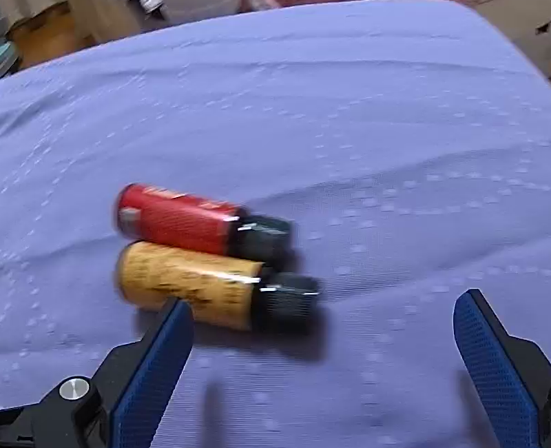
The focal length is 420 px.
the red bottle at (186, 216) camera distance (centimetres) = 15.2
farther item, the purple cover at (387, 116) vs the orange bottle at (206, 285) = purple cover
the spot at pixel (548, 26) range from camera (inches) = 39.3
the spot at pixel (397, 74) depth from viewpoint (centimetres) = 22.2
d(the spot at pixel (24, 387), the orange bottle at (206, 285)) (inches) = 3.6
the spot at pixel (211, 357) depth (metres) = 0.139
